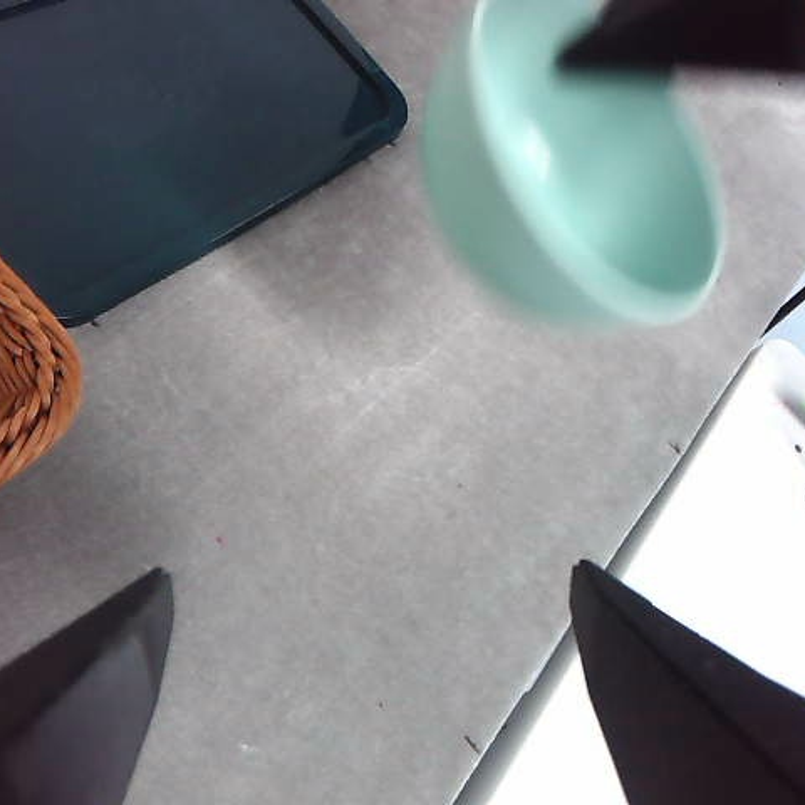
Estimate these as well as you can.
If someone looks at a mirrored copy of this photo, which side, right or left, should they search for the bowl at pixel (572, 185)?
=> left
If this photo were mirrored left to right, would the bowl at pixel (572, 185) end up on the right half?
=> no
